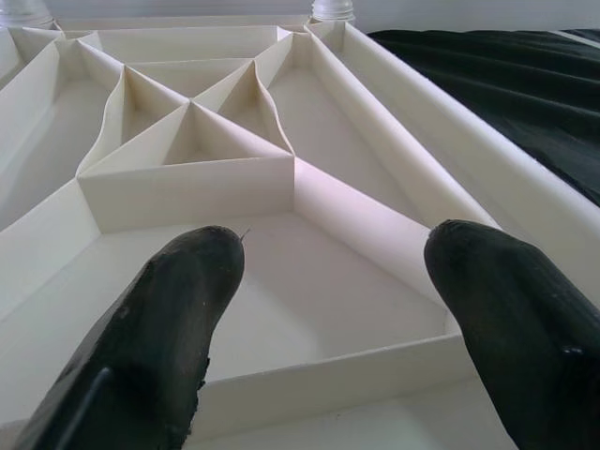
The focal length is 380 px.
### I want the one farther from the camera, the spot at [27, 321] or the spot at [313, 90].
spot at [313, 90]

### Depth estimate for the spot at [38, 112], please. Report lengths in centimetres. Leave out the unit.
28

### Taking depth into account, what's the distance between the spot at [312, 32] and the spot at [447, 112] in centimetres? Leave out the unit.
21

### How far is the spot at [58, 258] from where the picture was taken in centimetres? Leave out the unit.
17

